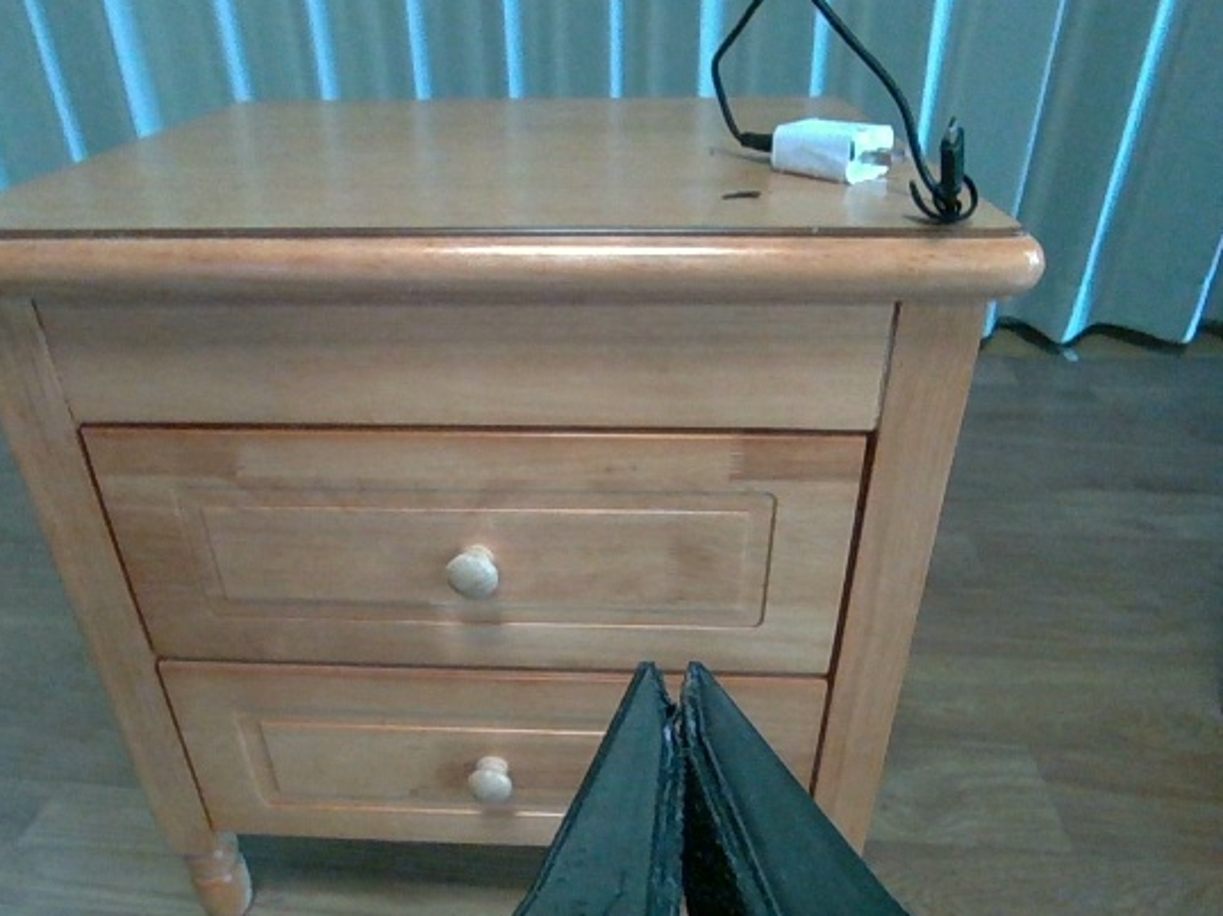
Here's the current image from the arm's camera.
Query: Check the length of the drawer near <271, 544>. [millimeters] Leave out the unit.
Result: 366
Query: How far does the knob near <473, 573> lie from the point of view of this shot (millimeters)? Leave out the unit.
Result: 438
